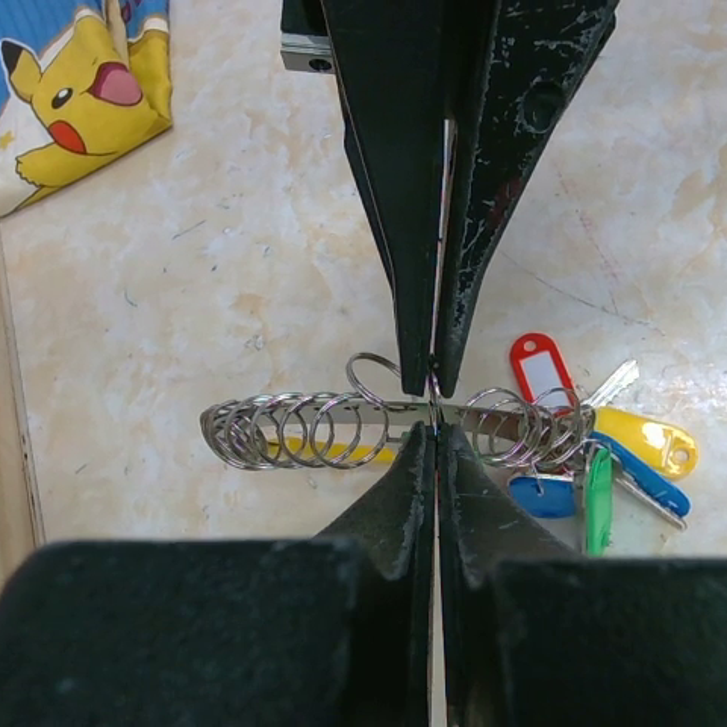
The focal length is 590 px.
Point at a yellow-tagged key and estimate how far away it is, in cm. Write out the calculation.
Pixel: (665, 447)
Opposite edges: (605, 407), (695, 467)
Size in the image = sqrt((695 - 605)^2 + (467 - 407)^2) = 108 px
True size: about 4.2 cm
Depth = focal length * true size / size in the image = 590 * 4.2 / 108 = 22.9 cm
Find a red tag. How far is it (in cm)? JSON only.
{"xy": [535, 355], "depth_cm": 27.3}
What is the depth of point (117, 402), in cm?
32.9
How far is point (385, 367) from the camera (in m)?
0.291
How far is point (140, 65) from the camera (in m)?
0.430
